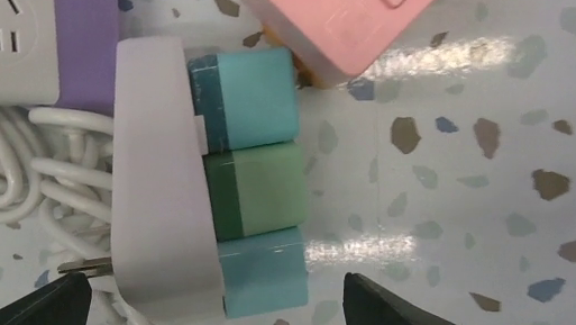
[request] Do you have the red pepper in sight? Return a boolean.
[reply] false
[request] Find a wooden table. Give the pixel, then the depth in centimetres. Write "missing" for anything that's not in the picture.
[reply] missing
[request] Must the jaws be moved left so they line up with the white socket strip at (x=158, y=180)? Return a boolean. Write "missing" for anything that's not in the picture.
[reply] true
[request] Can you see the purple strip? Return a boolean.
[reply] true
